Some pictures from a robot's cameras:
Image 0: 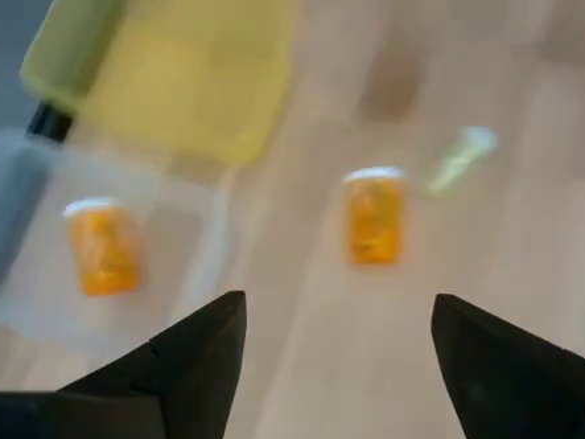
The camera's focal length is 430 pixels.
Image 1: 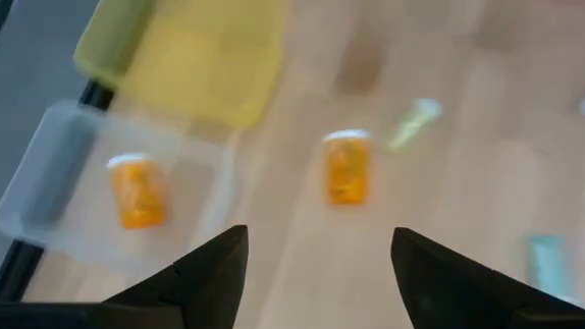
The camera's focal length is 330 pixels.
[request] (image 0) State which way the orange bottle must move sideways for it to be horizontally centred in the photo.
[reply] Right
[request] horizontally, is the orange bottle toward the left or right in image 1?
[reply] Left
